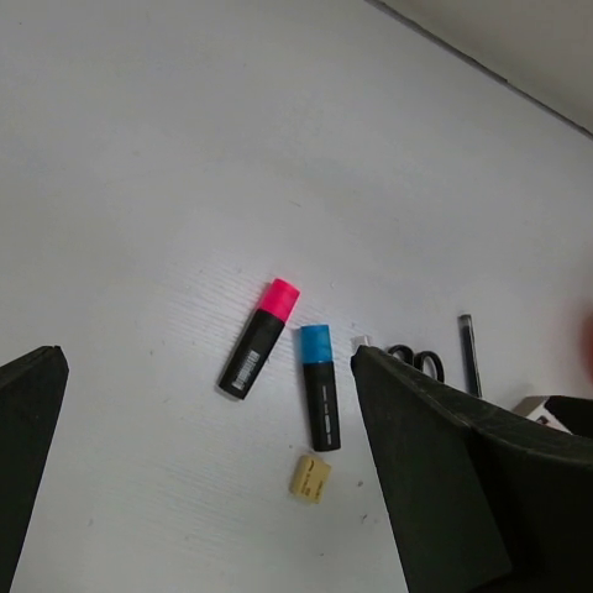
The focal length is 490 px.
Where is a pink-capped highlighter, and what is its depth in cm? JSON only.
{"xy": [267, 321], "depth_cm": 39.5}
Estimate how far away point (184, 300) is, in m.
0.39
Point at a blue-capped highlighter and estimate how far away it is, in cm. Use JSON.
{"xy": [316, 345], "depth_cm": 40.4}
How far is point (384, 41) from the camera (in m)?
0.52
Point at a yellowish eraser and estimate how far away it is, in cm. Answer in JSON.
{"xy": [311, 476], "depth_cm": 38.3}
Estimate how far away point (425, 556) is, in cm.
10.0
